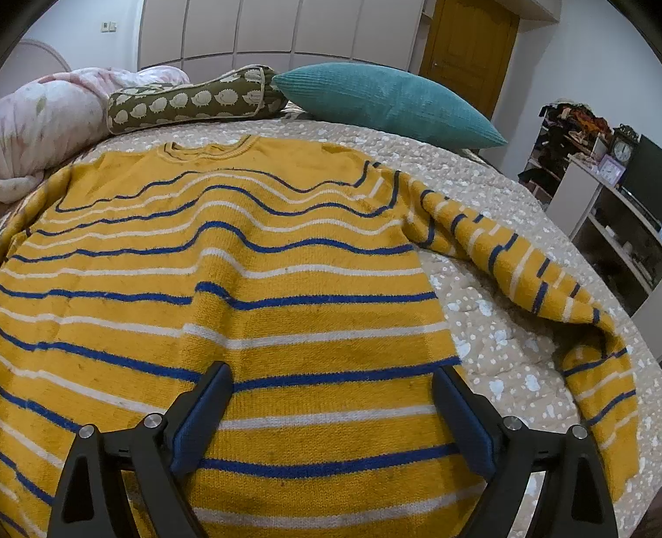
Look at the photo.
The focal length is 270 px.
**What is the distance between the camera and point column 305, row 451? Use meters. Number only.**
0.090

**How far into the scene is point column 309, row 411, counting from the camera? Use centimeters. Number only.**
10.3

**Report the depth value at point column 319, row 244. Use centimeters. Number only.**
17.9

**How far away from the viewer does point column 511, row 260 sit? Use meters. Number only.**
0.173

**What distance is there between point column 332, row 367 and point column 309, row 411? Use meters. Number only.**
0.025

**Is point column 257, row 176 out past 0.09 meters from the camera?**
yep

